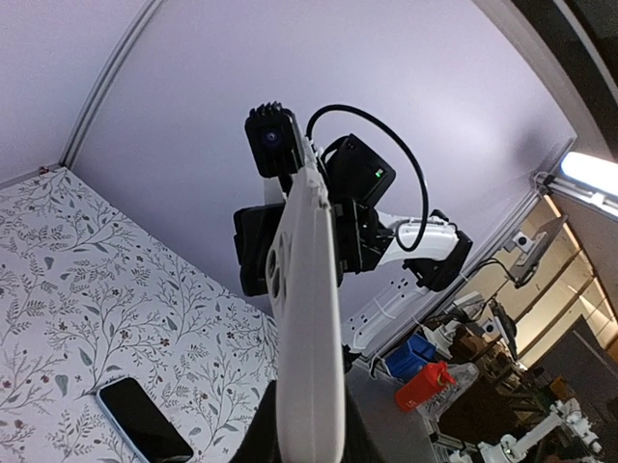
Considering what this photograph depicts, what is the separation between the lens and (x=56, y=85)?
481mm

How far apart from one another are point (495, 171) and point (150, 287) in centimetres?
84.1

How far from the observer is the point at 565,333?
2.850 meters

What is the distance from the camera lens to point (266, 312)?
0.837 meters

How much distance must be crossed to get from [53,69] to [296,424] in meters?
0.696

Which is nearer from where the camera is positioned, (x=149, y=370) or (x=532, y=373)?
(x=149, y=370)

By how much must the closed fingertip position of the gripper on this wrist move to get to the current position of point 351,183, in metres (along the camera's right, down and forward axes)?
(0.045, -0.094, 0.227)

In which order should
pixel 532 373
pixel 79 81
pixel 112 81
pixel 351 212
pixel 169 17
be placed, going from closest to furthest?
pixel 351 212
pixel 79 81
pixel 169 17
pixel 112 81
pixel 532 373

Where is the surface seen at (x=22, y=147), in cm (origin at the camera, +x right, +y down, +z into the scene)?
(-58.0, -16.4, 48.8)

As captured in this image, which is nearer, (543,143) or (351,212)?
(351,212)

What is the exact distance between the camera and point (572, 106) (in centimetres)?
202.7

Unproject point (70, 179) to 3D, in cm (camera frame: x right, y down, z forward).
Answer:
(-55.9, -11.2, 64.2)

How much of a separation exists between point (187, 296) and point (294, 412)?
2.118ft

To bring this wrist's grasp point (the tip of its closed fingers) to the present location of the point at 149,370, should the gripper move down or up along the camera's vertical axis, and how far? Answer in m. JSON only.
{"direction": "down", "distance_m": 0.172}

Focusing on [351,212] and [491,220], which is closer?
[351,212]

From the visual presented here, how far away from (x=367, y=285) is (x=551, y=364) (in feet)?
11.365

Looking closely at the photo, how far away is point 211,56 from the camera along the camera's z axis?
635 mm

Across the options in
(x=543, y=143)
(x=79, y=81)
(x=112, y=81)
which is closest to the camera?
(x=79, y=81)

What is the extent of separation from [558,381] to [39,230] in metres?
3.994

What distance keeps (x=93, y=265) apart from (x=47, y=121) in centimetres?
33.5

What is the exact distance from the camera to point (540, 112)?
2.214 feet

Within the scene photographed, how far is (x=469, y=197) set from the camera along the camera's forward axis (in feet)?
2.484

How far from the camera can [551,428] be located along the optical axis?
0.681 metres

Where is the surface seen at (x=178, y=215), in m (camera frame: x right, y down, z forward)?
(-0.309, -0.028, 0.758)

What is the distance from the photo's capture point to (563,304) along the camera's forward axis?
4321mm

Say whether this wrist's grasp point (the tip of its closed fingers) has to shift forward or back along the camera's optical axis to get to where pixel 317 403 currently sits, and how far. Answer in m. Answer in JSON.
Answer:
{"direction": "back", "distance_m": 0.029}

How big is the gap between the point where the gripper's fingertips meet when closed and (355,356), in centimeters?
57.7
